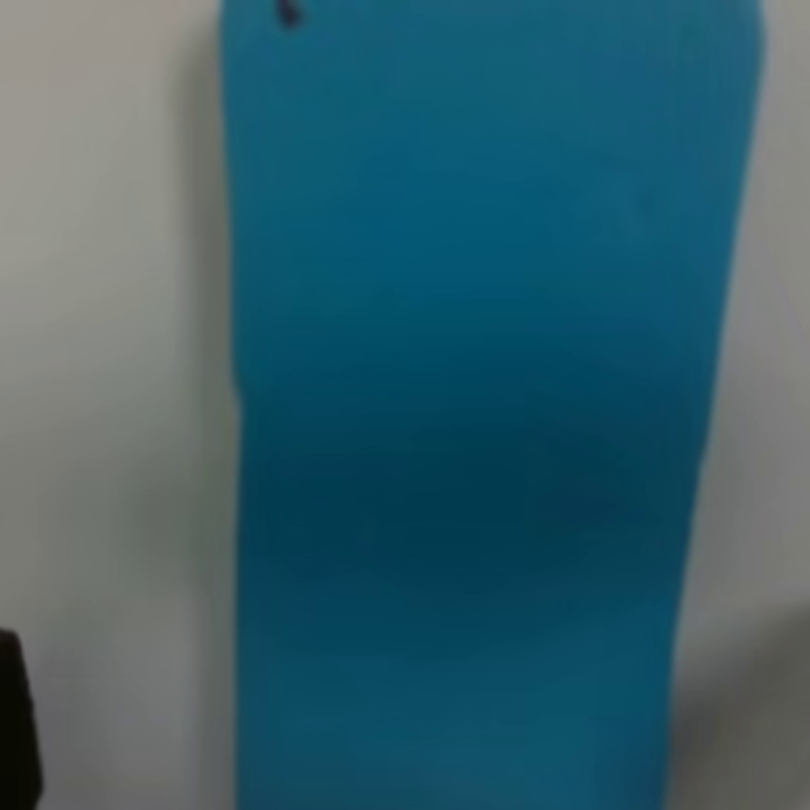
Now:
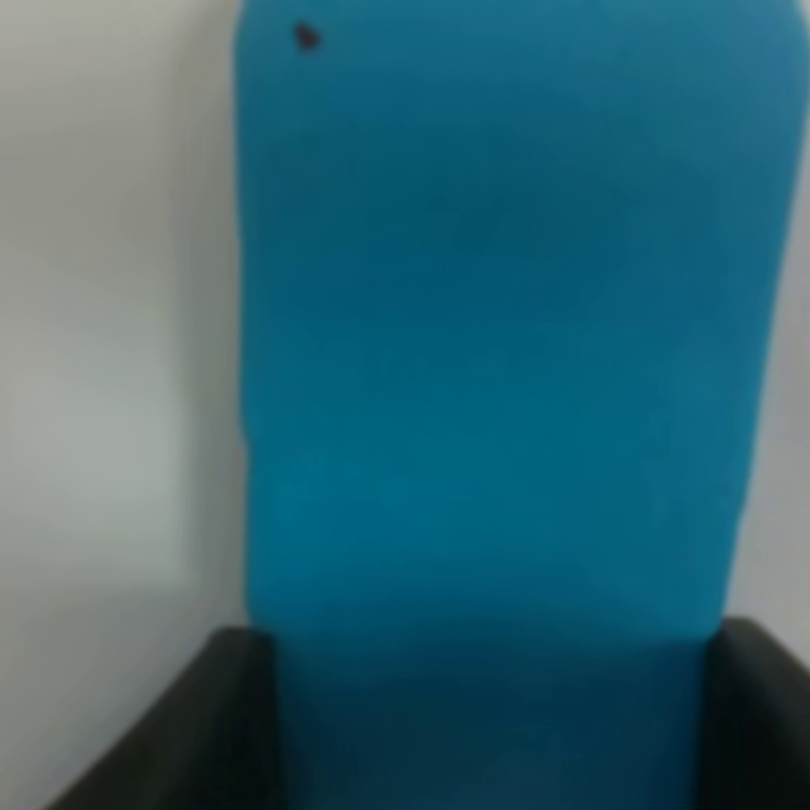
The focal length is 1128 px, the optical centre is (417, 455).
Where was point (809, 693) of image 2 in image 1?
on the gripper
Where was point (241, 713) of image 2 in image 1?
on the gripper
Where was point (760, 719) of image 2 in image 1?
on the gripper
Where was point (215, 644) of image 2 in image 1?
on the gripper
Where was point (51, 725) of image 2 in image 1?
out of view
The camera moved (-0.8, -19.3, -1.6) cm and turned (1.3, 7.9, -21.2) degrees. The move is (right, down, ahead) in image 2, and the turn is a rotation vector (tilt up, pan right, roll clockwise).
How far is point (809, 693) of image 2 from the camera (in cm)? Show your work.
Match in image 1: it moves with the camera, so can't triangulate
Depth by eye ≈ 10.2 cm
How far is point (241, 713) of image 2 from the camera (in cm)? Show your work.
Match in image 1: it moves with the camera, so can't triangulate
Depth by eye ≈ 10.4 cm
